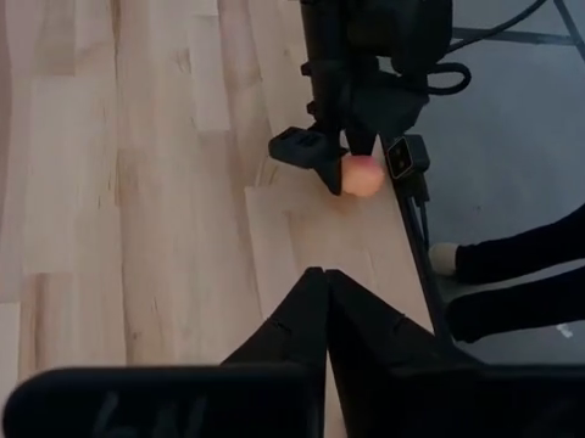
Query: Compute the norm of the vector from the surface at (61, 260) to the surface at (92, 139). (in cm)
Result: 14.6cm.
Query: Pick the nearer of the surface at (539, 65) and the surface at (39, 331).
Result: The surface at (39, 331).
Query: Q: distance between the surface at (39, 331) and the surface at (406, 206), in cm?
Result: 43.0cm.
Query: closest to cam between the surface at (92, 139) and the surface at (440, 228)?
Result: The surface at (92, 139).
